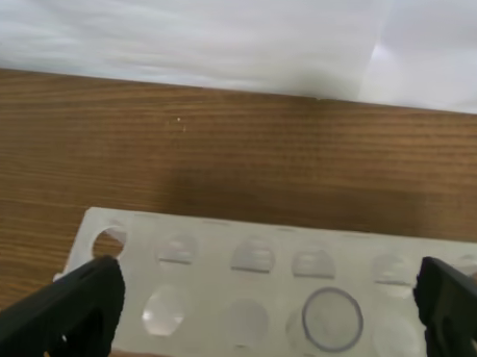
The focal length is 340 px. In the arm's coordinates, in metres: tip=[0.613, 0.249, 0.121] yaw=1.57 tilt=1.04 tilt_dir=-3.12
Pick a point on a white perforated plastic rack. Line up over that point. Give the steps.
White perforated plastic rack: pixel (245, 288)
Where the gripper would land: (273, 304)
Offset right in the image: about -0.012 m
Offset up in the image: about 0.006 m
Image right, in the arm's axes = (cos(yaw), sin(yaw)) = (cos(1.57), sin(1.57)) = (0.001, 1.000)
Image up, in the arm's axes = (-sin(yaw), cos(yaw)) = (-1.000, 0.001)
Move = offset right * image right + offset up * image up = -0.012 * (0.001, 1.000) + 0.006 * (-1.000, 0.001) = (-0.006, -0.012) m
Target = tip + move = (0.613, 0.249) + (-0.006, -0.012) = (0.607, 0.237) m
Length of the move = sqrt((-0.006)^2 + (-0.012)^2) = 0.013 m
Already lined up (within 0.02 m)? 0.013 < 0.02, so yes
